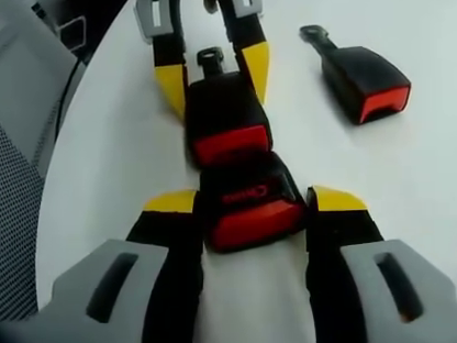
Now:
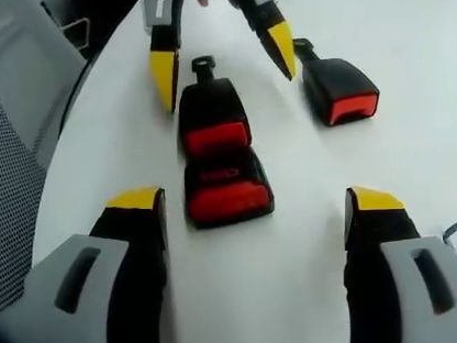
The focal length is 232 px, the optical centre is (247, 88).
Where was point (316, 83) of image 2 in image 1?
[342, 76]
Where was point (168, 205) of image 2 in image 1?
hidden
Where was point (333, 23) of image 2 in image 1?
[344, 9]
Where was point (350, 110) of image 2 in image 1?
[381, 105]
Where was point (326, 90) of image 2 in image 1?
[355, 85]
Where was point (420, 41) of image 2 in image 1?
[434, 26]
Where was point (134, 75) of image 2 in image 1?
[132, 72]
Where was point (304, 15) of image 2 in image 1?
[313, 1]
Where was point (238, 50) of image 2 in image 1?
hidden
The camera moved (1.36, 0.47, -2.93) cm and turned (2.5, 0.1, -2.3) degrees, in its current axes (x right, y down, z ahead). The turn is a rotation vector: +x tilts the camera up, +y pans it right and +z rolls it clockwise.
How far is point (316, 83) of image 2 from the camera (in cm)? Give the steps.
Same point in image 1: (342, 76)
Lens distortion: too large to triangulate
Estimated depth ≈ 21.0 cm
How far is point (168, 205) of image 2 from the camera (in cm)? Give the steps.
Same point in image 1: hidden, so can't triangulate
Estimated depth ≈ 14.9 cm
